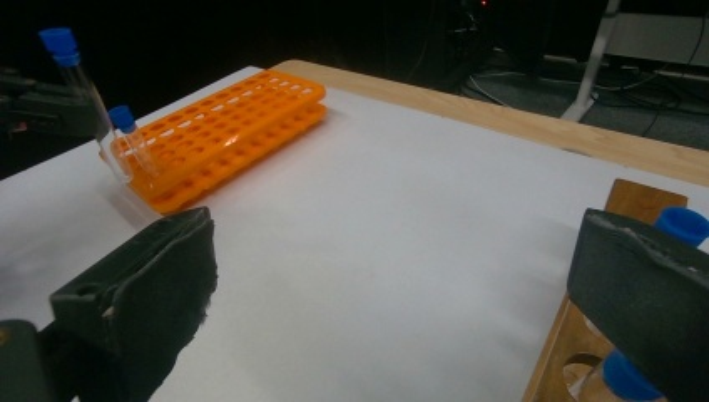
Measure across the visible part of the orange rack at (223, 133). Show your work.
Physical span ≈ 24.2 cm
Edge pixels: (130, 185), (314, 83)
Span in the image = √((314 - 130)² + (185 - 83)²) = 210 px
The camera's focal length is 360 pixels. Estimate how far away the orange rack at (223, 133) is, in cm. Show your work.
Distance from the camera = focal length · physical span / span in the image = 360 · 24.2 / 210 = 41.5 cm
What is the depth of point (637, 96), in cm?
159.0
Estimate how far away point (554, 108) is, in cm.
162.0
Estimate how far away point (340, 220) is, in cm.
34.1
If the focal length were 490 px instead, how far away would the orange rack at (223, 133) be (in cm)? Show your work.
Distance from the camera = focal length · physical span / span in the image = 490 · 24.2 / 210 = 56.5 cm
